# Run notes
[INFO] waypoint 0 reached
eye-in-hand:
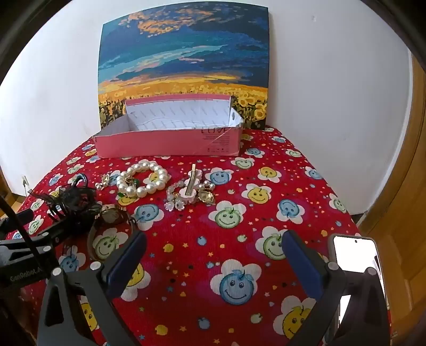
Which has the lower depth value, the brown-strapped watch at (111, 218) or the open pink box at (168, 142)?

The brown-strapped watch

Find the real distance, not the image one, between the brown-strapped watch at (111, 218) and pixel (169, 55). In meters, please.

0.401m

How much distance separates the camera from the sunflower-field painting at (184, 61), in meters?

0.320m

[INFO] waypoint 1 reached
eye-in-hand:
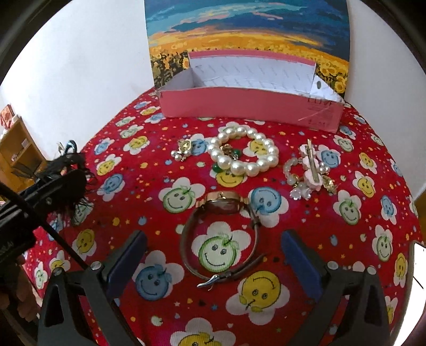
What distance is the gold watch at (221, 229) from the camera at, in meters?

0.118m

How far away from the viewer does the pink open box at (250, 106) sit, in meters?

0.193m

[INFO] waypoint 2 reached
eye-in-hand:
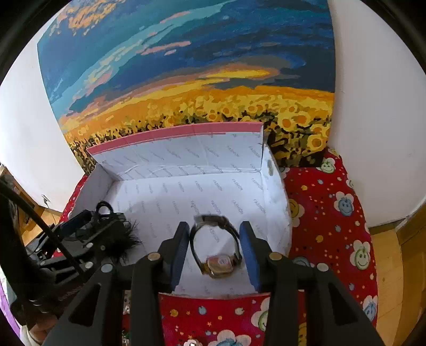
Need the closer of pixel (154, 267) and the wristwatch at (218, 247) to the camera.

Pixel (154, 267)

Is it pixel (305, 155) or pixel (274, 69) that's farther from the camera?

Pixel (305, 155)

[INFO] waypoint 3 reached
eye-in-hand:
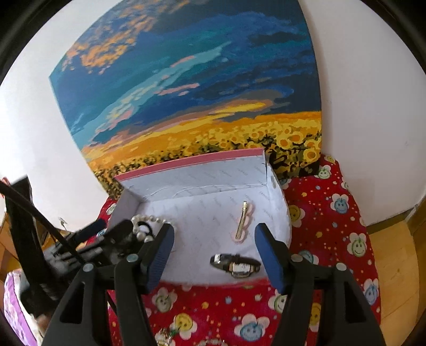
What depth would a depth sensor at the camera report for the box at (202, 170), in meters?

0.252m

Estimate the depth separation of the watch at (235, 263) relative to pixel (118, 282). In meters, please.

0.088m

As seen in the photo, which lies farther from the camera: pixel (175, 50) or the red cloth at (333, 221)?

The red cloth at (333, 221)

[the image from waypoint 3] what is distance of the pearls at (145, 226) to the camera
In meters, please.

0.231m

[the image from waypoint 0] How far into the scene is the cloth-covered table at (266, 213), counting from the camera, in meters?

0.169m

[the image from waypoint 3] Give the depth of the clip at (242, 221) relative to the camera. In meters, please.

0.228m

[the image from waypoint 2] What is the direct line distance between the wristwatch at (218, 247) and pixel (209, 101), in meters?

0.168m

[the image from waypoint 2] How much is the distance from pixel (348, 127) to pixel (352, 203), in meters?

0.138m

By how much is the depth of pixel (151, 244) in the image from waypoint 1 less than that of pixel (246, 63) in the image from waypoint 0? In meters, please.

0.208m

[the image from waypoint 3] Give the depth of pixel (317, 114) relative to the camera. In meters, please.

0.186m

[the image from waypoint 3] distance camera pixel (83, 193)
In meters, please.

0.504m

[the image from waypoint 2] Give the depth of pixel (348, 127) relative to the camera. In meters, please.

0.197m

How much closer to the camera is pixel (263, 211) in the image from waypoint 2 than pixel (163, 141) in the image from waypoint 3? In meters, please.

0.069m

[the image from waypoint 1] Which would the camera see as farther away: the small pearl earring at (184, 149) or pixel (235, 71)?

Pixel (235, 71)

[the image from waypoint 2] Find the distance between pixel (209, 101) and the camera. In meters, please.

0.177m

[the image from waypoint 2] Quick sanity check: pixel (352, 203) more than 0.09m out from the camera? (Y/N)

Y

